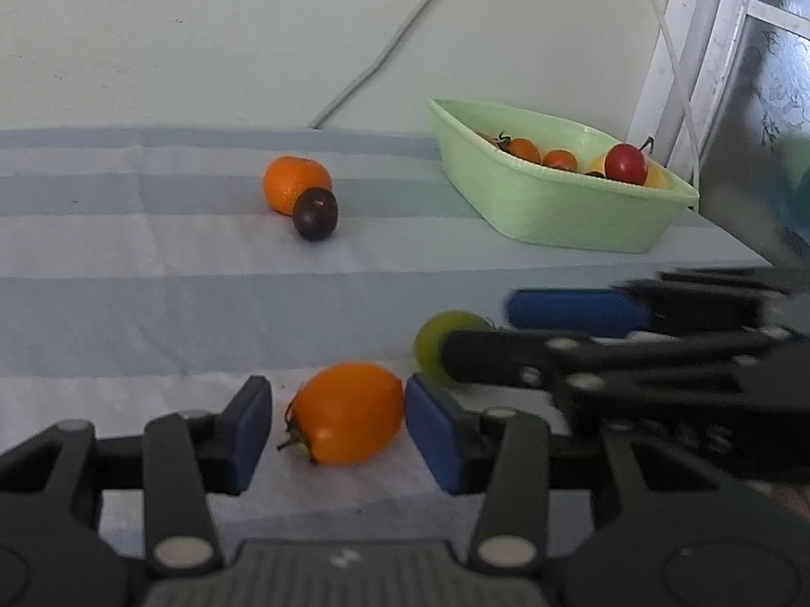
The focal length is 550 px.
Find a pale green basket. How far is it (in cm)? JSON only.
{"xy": [529, 202], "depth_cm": 30.2}
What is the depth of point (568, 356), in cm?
13.8
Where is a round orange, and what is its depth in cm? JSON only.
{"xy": [288, 176], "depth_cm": 28.9}
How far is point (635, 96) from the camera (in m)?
0.60
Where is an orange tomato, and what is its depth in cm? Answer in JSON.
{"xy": [345, 415], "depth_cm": 14.5}
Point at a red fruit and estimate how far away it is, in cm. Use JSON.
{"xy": [626, 166], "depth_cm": 29.6}
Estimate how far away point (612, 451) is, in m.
0.08
